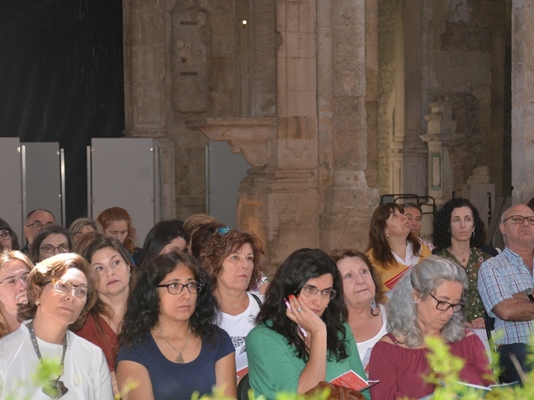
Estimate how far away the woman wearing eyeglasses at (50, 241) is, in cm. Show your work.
Opposite edges: (28, 253), (71, 239)
Actual size: about 29.5 cm
Size in pixels = sqrt((71 - 28)^2 + (253 - 239)^2) = 45 px
Focal length: about 1010 px
Distance from the camera = focal length * actual size / size in pixels = 1010 * 29.5 / 45 = 662.1 cm
